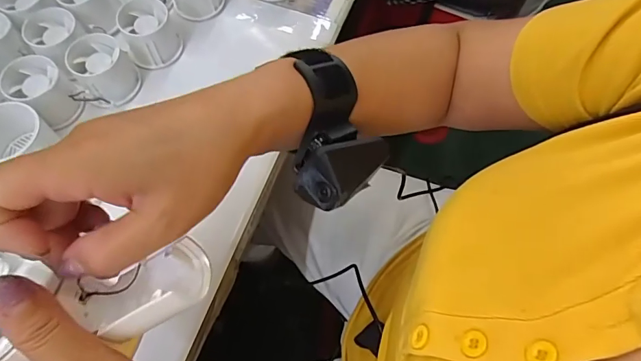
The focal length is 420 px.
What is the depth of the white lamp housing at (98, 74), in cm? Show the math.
Edge pixels: (77, 39), (130, 100)
Real size ≈ 8.1 cm
Size in the image = √((130 - 77)² + (100 - 39)²) = 81 px
Depth = focal length × real size / size in the image = 420 × 8.1 / 81 = 42.0 cm
